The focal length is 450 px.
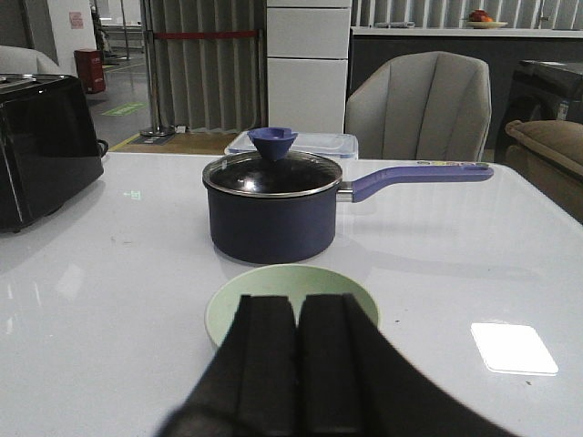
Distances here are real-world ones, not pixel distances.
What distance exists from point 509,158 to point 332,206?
1.54 m

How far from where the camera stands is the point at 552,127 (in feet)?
5.21

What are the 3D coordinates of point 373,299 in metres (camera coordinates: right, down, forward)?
(0.069, 0.075, 0.365)

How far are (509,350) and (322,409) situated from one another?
38.5cm

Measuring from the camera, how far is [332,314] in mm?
106

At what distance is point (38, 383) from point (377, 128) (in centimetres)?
141.5

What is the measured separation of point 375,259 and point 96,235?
14.33 inches

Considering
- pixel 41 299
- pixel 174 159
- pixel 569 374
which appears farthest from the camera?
pixel 174 159

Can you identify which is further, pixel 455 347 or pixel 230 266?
pixel 230 266

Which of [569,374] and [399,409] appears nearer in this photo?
[399,409]

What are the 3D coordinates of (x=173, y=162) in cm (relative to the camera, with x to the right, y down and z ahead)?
(-22.8, -9.0, 88.9)

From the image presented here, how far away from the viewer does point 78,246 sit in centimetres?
56.7

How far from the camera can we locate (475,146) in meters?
1.40

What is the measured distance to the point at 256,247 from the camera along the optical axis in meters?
0.52

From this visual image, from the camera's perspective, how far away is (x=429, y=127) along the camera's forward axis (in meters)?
1.56

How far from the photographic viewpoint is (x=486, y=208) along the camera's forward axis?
70.3 cm

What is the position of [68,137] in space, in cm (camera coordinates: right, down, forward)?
(-32.5, -10.5, 67.0)

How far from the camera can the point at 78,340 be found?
0.40 metres

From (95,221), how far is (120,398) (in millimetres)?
345

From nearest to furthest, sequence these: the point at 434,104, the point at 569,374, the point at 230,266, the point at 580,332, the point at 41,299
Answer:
the point at 569,374, the point at 580,332, the point at 41,299, the point at 230,266, the point at 434,104

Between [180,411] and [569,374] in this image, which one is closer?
[180,411]

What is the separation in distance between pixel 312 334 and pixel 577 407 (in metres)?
0.35

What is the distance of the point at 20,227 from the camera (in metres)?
0.58
